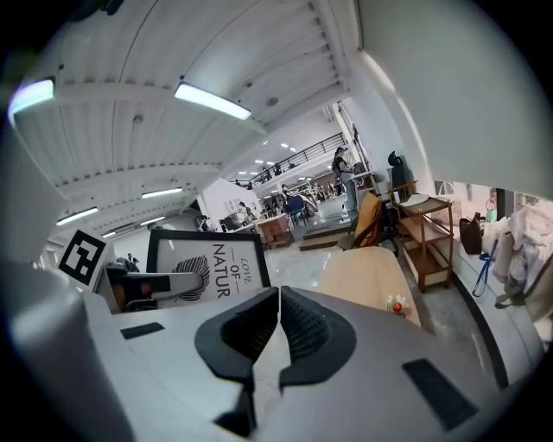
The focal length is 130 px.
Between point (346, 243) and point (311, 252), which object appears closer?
point (346, 243)

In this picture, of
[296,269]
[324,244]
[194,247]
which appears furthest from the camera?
[324,244]

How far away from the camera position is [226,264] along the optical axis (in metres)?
0.222

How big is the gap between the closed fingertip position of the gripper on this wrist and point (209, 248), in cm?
16.3

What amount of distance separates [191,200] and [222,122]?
3703mm

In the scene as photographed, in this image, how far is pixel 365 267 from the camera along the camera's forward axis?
759mm

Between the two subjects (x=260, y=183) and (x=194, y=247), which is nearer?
(x=194, y=247)

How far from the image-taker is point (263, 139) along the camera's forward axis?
2832 mm

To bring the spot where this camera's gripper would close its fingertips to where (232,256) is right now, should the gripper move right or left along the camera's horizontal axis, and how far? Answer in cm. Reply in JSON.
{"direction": "left", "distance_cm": 8.1}

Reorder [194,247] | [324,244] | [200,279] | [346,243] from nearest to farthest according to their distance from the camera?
1. [200,279]
2. [194,247]
3. [346,243]
4. [324,244]

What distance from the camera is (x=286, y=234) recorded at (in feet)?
10.686

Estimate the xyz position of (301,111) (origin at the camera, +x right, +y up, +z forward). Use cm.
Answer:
(46.7, 232.6, 225.1)

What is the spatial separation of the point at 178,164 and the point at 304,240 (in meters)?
3.626

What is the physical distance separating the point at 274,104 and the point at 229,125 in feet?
3.690

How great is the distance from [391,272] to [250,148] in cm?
357.4

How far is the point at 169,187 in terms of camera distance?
3.285 m

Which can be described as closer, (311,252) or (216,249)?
(216,249)

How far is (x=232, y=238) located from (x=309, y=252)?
7.625ft

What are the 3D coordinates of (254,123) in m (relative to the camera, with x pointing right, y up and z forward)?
(-0.529, 2.077, 2.353)

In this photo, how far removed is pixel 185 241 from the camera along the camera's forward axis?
19.8 centimetres

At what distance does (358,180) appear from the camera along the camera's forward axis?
2524 millimetres

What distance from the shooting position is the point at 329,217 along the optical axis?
3.359 m

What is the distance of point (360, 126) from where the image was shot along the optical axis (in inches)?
93.40

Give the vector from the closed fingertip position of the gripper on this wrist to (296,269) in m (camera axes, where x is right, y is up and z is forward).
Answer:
(0.278, -0.696, 1.898)

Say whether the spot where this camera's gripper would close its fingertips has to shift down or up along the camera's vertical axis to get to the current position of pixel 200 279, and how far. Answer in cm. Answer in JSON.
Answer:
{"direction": "down", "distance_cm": 3.3}

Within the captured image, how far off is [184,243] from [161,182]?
4.472 m

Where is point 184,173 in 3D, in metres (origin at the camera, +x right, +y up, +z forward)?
(-2.778, 1.449, 3.212)
